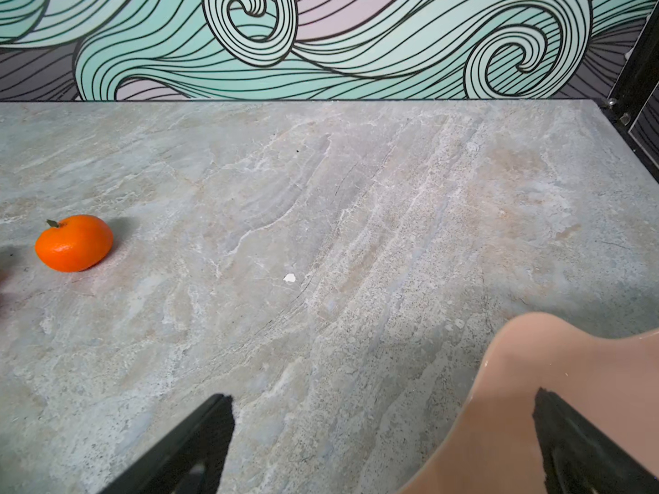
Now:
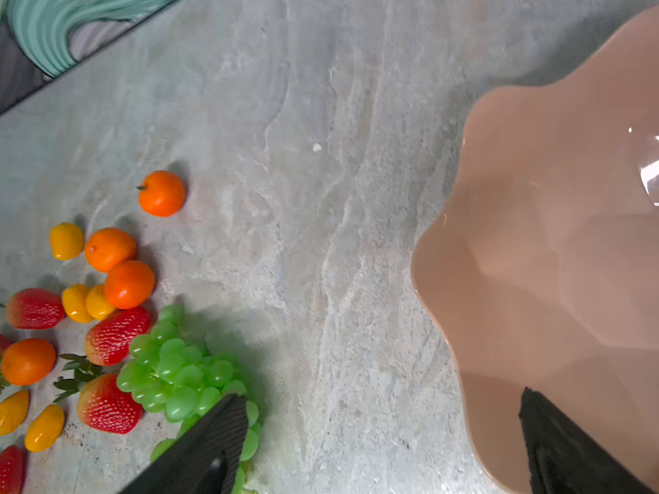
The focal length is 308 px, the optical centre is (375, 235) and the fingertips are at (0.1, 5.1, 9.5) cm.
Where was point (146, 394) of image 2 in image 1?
out of view
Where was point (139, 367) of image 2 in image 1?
out of view
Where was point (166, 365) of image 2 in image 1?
out of view
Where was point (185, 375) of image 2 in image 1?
out of view
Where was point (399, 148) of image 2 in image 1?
[386, 326]
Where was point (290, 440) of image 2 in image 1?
out of view
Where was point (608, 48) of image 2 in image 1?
out of view
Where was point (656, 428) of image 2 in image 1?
out of view
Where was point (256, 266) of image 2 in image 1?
[114, 399]
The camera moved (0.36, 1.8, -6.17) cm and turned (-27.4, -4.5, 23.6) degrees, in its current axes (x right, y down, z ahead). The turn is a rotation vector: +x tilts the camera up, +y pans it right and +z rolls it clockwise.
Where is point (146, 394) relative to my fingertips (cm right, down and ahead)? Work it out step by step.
In image 1: out of view, so can't triangulate
Estimated depth ≈ 23.8 cm
Right of the camera ≈ -17.8 cm
Down from the camera ≈ 11.5 cm
Offset = (right, down, depth) − fingertips = (-17.8, 11.5, 23.8) − (0.1, 5.1, 9.5) = (-17.9, 6.4, 14.3) cm
Between the fingers? no
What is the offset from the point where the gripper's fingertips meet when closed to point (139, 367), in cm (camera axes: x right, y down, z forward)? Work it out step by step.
In image 1: out of view, so can't triangulate
Estimated depth ≈ 25.2 cm
Right of the camera ≈ -19.4 cm
Down from the camera ≈ 10.1 cm
Offset = (right, down, depth) − fingertips = (-19.4, 10.1, 25.2) − (0.1, 5.1, 9.5) = (-19.5, 5.0, 15.7) cm
Between the fingers? no
